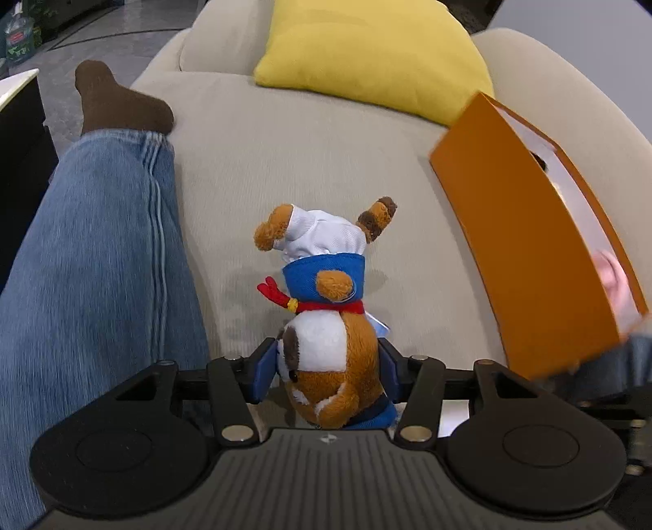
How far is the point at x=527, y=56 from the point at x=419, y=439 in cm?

70.7 centimeters

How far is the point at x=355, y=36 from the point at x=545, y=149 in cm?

32.6 centimeters

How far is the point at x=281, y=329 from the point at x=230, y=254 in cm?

6.7 centimeters

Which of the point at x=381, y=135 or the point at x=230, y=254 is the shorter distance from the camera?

the point at x=230, y=254

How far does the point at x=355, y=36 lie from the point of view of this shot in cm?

33.9 centimeters

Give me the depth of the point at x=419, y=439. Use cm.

5.6 centimeters

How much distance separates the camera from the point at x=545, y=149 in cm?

34.8 centimeters

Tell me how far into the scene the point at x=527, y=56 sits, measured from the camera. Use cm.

40.6 centimeters

